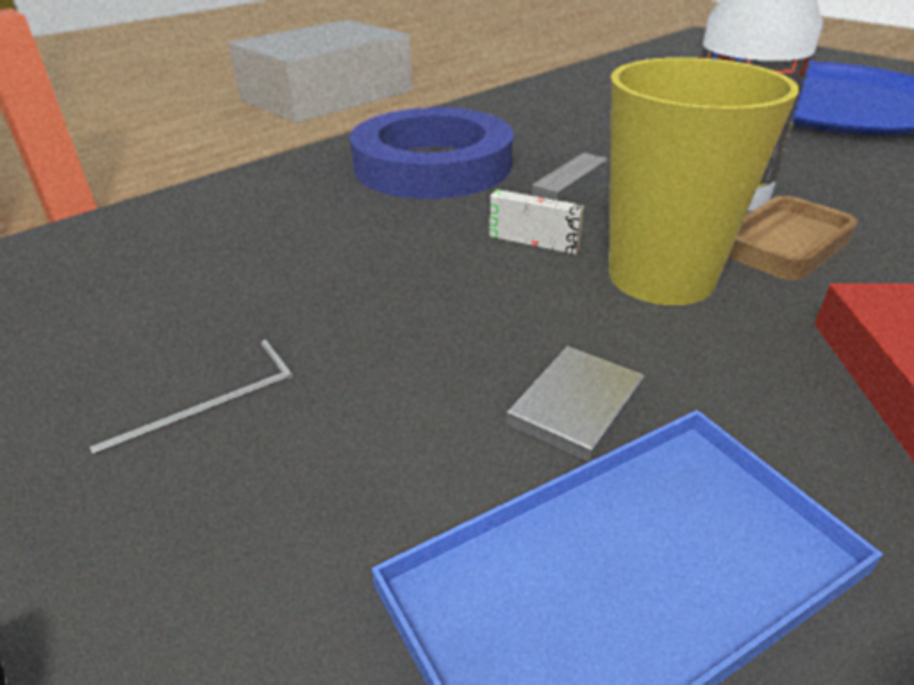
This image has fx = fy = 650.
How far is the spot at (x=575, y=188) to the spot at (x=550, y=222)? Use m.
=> 0.050
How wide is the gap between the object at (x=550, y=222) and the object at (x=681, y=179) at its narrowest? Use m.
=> 0.018
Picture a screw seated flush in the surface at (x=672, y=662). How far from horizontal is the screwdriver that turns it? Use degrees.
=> 90
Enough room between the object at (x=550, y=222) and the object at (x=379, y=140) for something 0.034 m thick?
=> Yes.
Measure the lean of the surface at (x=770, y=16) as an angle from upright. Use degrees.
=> 30
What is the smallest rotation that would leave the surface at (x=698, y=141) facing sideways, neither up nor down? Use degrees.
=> 7
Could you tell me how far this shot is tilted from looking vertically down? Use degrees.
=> 53
